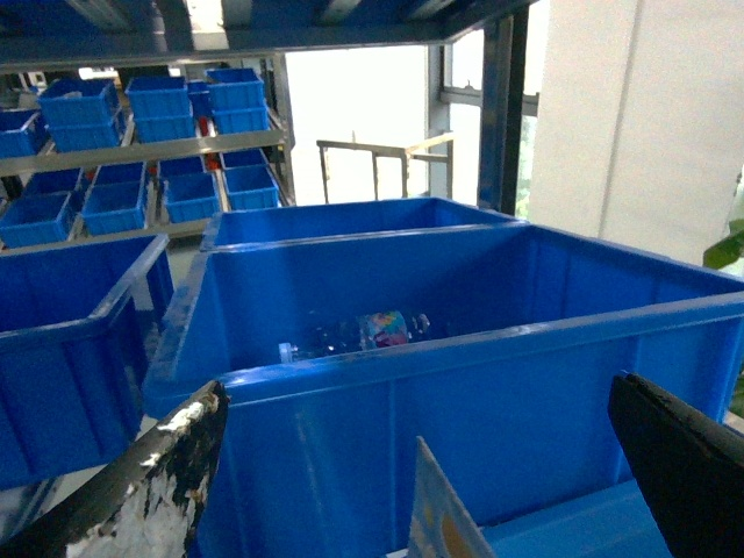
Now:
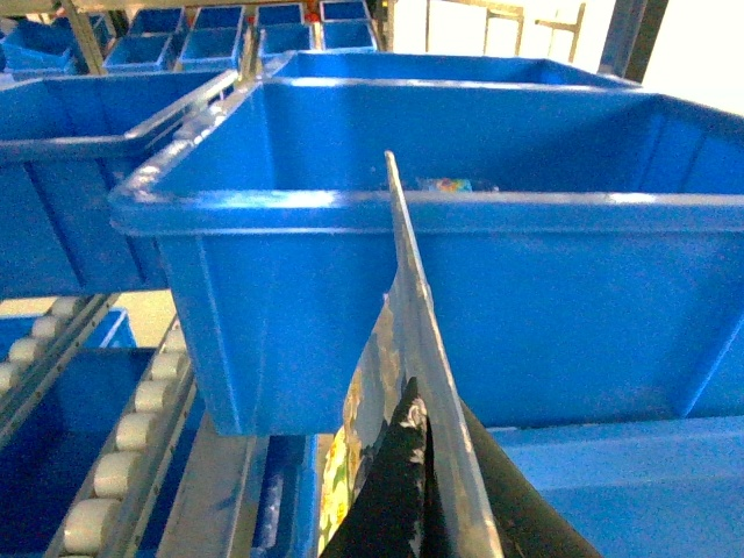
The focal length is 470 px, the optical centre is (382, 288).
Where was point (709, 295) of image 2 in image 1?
[604, 388]
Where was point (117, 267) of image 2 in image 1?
[71, 446]
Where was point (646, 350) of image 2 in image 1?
[572, 437]
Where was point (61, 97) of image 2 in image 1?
out of view
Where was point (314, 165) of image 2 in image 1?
[260, 316]
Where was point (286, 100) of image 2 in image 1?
[232, 265]
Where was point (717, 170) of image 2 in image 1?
[585, 281]
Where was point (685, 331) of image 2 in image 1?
[595, 417]
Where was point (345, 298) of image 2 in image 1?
[342, 441]
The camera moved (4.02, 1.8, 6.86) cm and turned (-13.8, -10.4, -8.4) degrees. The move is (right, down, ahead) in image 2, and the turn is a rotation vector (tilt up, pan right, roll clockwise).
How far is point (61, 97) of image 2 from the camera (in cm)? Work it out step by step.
Match in image 1: out of view, so can't triangulate
Depth ~ 75.8 cm
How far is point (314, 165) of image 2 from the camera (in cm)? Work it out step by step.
Match in image 1: (260, 316)
Lens distortion: small
Corrected for the turn = (260, 316) rotated by (13.8, 10.4, 8.4) degrees = (352, 191)
Shift in x = 352 - 314 = 38 px
Pixels from centre = 352 - 382 = -30 px
Depth = (focal length * move right - pixels from centre * move ahead) / shift = (470 * 4.02 - (-30) * 6.86) / 38 = (1889.4 - (-205.8)) / 38 = 2095.2 / 38 = 55.1 cm
